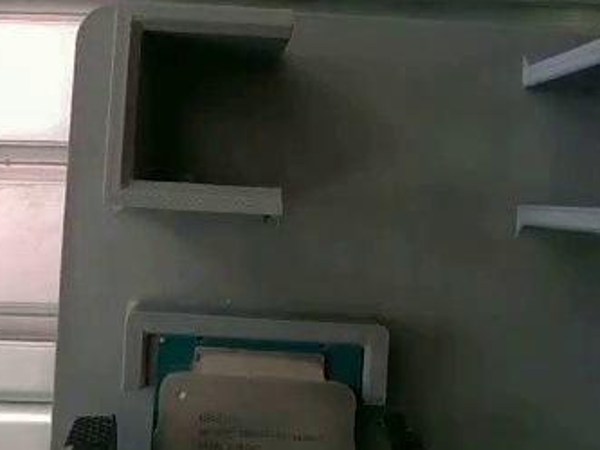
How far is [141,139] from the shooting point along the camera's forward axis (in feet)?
0.46

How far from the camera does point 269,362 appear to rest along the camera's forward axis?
6.31 inches

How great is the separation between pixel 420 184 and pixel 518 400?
0.185 feet

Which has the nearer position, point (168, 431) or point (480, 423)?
point (168, 431)

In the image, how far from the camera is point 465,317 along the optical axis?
0.18 meters

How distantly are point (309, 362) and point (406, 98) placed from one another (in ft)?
0.22

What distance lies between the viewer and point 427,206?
0.18 meters

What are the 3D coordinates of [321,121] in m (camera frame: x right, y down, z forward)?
(0.005, -0.025, 0.172)

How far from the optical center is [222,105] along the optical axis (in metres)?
0.17

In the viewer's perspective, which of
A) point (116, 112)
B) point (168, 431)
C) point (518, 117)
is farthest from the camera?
point (518, 117)

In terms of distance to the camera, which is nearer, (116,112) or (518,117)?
(116,112)

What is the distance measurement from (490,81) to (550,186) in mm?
29

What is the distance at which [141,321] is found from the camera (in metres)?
0.16

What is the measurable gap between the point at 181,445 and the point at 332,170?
7.1 cm

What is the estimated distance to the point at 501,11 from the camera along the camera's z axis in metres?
0.18

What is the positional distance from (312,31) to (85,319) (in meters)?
0.09

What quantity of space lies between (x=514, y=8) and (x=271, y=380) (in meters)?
0.11

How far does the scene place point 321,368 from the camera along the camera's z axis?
0.16 m

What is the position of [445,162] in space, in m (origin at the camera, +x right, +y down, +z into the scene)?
(0.034, -0.015, 0.176)

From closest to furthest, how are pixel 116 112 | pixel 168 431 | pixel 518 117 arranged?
pixel 116 112 < pixel 168 431 < pixel 518 117

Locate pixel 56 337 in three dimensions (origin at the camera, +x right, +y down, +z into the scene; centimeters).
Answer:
(-5.8, 2.7, 16.6)

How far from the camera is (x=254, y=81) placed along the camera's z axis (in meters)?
0.17
